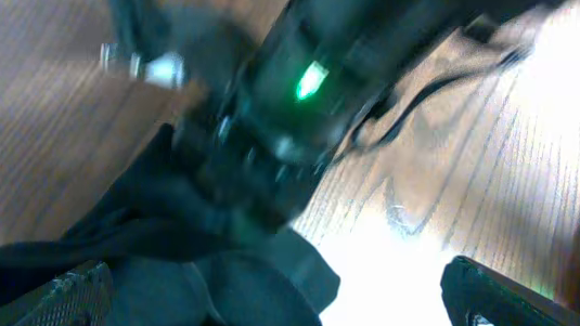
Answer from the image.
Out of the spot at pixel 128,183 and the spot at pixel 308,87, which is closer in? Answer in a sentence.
Of the spot at pixel 308,87 and the spot at pixel 128,183, the one nearer the lens is the spot at pixel 308,87.

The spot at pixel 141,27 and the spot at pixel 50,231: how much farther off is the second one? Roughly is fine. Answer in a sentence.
Seen from the camera, the spot at pixel 50,231 lies further off than the spot at pixel 141,27 by about 9 centimeters.

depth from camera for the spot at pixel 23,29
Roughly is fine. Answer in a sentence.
The spot at pixel 23,29 lies at roughly 27 centimeters from the camera.

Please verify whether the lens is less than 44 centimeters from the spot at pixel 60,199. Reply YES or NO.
YES

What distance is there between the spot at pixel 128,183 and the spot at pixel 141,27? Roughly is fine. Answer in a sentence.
The actual distance between the spot at pixel 128,183 and the spot at pixel 141,27 is close to 14 centimeters.

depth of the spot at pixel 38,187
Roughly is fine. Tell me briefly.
The depth of the spot at pixel 38,187 is 26 centimeters.

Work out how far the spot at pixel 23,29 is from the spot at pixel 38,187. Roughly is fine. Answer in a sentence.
From the spot at pixel 23,29 to the spot at pixel 38,187 it is 13 centimeters.

